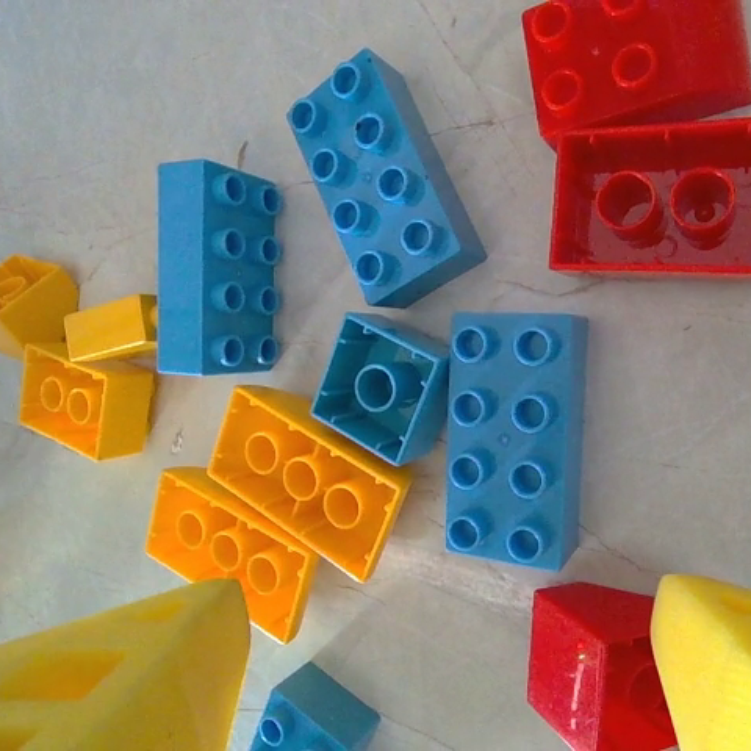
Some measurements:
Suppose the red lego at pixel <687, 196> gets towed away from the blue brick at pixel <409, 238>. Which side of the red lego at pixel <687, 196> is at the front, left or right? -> Right.
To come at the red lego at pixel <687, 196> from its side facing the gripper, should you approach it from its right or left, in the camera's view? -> Left.
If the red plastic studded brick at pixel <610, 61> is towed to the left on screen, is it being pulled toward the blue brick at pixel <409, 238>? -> Yes.
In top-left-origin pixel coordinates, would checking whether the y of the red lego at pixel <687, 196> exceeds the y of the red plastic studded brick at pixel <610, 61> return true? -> Yes.
